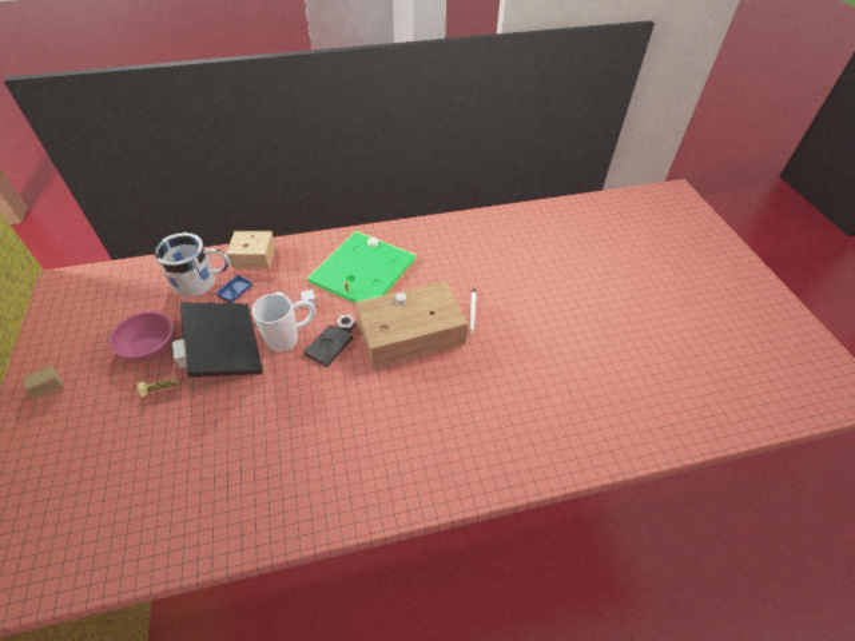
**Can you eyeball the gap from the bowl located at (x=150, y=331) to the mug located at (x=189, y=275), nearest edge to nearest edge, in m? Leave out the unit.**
0.075

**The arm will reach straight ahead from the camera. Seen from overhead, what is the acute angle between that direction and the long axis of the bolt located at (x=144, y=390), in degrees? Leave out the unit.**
71

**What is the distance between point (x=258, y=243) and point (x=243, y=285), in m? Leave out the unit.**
0.099

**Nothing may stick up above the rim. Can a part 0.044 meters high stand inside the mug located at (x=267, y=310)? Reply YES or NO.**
YES

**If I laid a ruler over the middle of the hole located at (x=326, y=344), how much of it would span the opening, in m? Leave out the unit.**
0.028

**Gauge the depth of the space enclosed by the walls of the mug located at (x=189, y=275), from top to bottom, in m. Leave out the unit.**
0.093

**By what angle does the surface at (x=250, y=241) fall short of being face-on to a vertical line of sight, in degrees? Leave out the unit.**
2

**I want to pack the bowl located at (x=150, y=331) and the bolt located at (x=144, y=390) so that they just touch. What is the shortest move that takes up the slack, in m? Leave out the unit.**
0.049

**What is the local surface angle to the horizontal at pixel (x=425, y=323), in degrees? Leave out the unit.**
0

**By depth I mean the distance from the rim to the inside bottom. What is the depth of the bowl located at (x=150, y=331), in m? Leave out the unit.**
0.031

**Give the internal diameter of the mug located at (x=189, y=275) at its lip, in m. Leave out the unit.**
0.084

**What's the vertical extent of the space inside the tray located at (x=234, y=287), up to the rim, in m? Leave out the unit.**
0.008

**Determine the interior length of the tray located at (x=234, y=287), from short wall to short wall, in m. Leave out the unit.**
0.061

